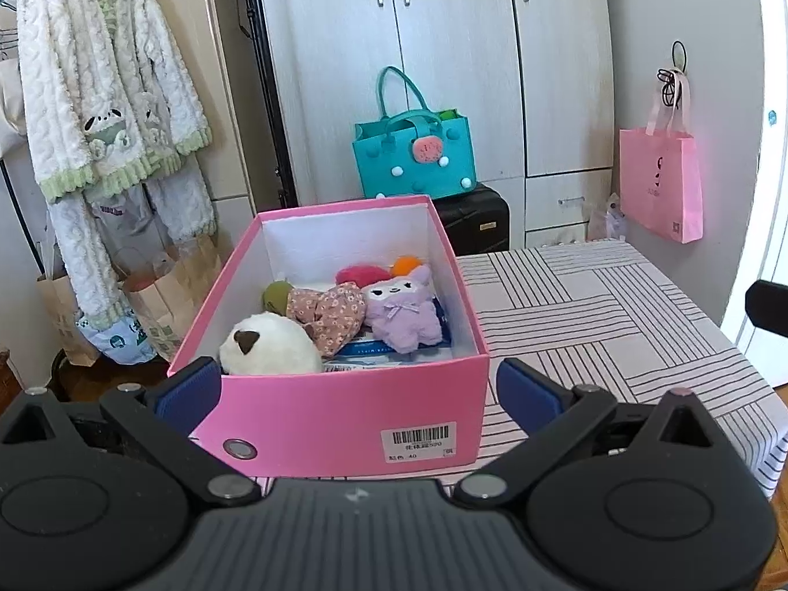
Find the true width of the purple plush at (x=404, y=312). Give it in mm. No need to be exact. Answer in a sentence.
Measured across, the purple plush at (x=404, y=312) comes to 68 mm.

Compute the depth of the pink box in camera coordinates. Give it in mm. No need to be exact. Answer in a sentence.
The pink box appears at a camera distance of 263 mm.

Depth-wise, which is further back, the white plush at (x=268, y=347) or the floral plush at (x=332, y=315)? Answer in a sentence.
Seen from the camera, of the white plush at (x=268, y=347) and the floral plush at (x=332, y=315) the further one is the floral plush.

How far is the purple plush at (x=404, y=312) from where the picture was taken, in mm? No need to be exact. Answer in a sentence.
Along the camera's viewing axis, the purple plush at (x=404, y=312) is 391 mm out.

